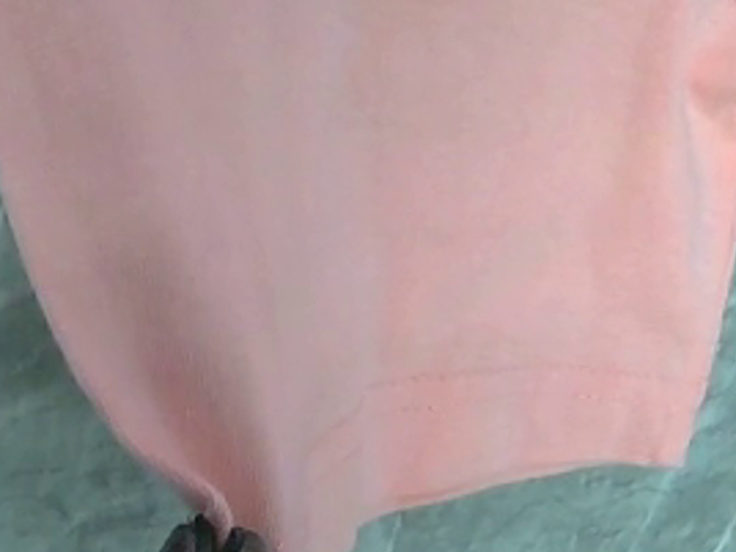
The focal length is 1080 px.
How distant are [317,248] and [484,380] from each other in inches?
2.07

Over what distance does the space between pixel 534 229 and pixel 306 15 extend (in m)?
0.068

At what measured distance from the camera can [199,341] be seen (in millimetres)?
196

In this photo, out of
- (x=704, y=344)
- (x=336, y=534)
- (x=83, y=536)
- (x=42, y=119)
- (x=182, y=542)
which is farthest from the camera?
(x=704, y=344)

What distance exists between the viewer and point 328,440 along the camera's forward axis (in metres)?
0.221

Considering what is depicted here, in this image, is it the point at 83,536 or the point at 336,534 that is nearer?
the point at 83,536

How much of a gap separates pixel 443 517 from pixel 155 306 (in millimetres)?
92

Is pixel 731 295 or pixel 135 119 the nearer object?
pixel 135 119

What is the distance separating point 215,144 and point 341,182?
0.027 meters

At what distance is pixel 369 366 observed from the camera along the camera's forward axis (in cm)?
22.5

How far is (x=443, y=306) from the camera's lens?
0.230 m

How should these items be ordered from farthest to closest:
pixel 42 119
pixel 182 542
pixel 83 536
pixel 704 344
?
pixel 704 344 > pixel 83 536 > pixel 42 119 > pixel 182 542

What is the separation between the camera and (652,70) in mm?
234

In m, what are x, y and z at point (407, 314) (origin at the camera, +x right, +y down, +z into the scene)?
(0.008, 0.008, 0.226)

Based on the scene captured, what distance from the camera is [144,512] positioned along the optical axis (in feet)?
0.693

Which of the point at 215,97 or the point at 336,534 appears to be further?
the point at 336,534

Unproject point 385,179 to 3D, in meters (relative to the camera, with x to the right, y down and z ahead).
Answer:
(0.003, -0.018, 0.216)

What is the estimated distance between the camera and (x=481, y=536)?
252 millimetres

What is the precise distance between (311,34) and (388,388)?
0.242ft

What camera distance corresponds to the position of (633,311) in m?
0.248

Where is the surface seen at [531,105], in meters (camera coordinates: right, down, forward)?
(0.032, -0.033, 0.225)

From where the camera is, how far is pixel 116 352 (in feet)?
0.617
